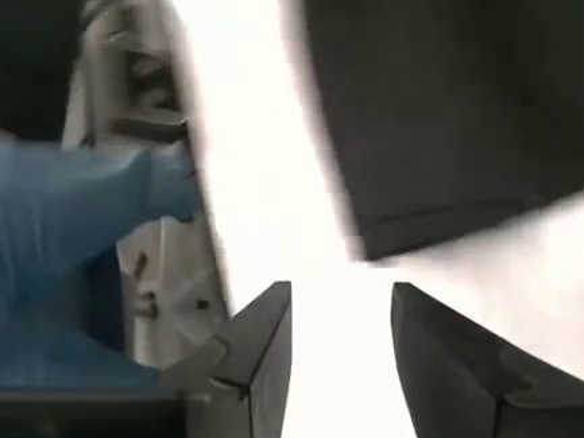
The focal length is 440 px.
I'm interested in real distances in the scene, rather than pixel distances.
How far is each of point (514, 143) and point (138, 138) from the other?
185mm

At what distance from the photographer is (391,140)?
17.1cm

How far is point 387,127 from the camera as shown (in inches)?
6.78

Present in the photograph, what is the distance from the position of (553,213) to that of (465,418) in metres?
0.093

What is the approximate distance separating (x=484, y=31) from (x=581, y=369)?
0.115 meters

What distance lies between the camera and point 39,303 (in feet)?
2.600

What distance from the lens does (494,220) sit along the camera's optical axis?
145 mm

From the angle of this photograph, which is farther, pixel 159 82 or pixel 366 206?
pixel 159 82

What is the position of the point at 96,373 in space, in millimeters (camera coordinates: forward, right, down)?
(826, -369, 293)

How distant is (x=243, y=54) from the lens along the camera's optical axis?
227 millimetres

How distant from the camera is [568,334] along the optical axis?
131mm

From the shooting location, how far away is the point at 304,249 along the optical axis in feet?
0.642

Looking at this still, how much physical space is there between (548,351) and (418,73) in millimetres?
107

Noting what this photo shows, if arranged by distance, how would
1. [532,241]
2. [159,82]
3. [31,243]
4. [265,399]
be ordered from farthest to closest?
[31,243] > [159,82] > [532,241] > [265,399]

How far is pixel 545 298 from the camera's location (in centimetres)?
13.5

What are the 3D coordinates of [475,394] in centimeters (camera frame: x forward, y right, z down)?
(6.4, 2.7, 2.6)

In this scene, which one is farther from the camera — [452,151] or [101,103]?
[101,103]

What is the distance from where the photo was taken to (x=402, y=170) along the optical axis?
167 millimetres

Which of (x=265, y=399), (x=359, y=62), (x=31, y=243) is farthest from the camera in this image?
(x=31, y=243)

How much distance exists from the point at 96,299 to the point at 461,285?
0.953 meters

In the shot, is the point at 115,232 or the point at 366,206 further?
the point at 115,232

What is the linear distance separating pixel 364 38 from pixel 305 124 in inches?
1.74

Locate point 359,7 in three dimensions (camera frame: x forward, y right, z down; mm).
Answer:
(184, 29, -90)
